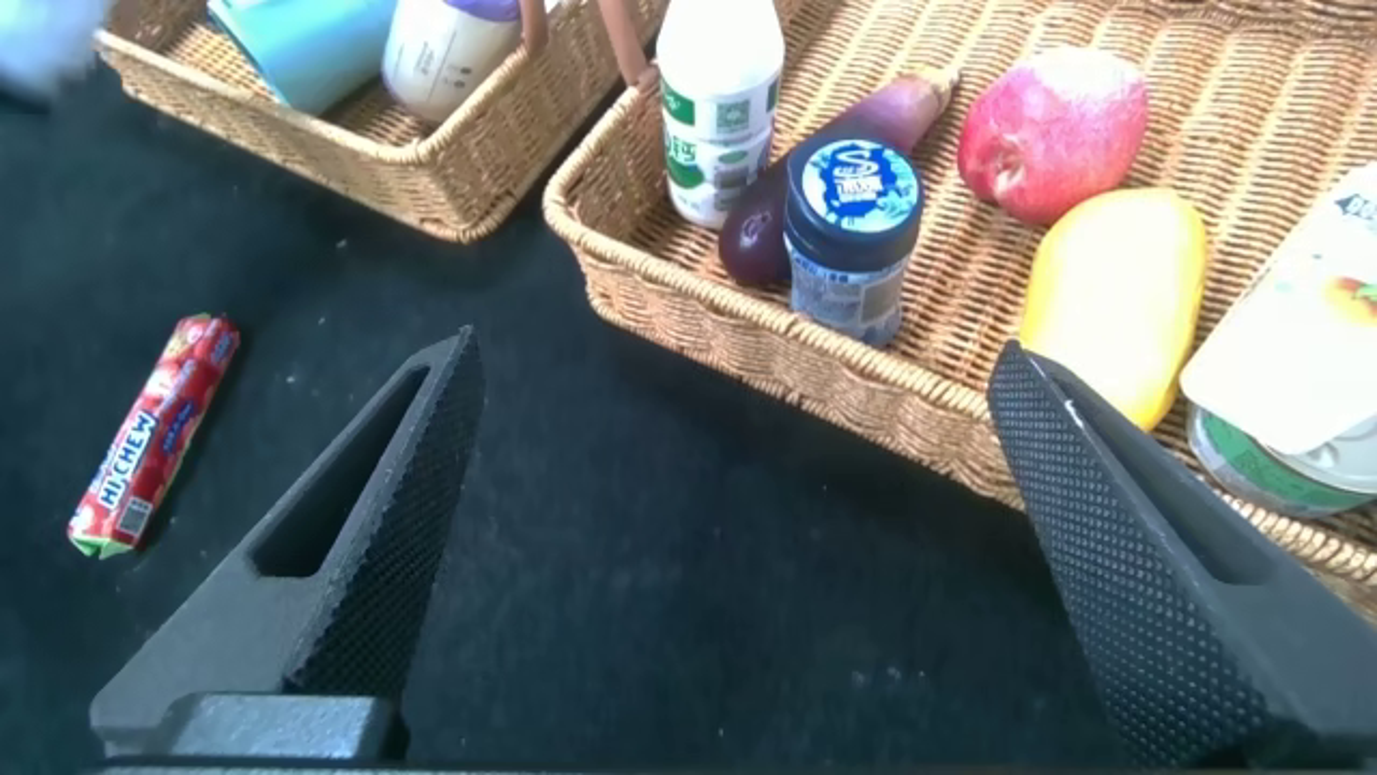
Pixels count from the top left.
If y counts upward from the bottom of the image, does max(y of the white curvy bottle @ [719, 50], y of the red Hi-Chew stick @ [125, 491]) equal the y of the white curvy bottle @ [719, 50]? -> yes
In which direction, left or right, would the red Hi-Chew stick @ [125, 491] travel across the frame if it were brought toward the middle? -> right
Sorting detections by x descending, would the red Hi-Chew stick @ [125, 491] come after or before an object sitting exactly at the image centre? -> after
